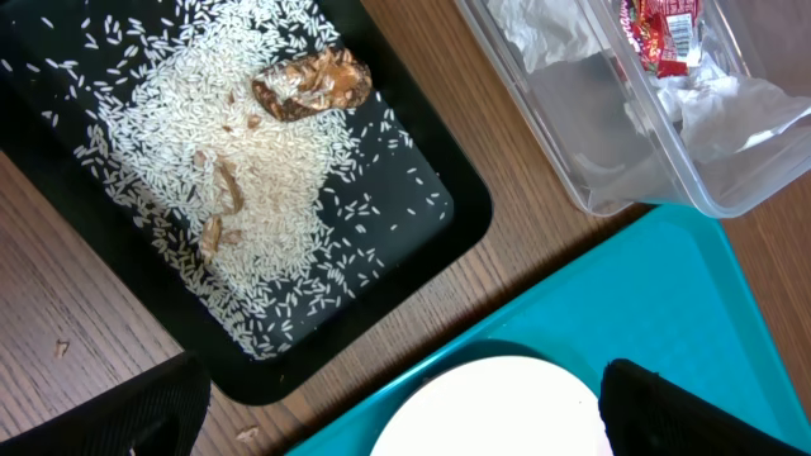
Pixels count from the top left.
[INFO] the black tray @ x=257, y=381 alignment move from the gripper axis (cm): 8.8 left, 11.5 down
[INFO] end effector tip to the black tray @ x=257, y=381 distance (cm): 17.9
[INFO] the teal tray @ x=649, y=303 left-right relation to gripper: right
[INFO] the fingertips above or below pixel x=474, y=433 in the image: above
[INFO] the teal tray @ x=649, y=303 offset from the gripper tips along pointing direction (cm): 19.0
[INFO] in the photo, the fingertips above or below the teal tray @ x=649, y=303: below
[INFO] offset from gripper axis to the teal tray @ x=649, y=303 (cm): 18.9 right, 11.9 down
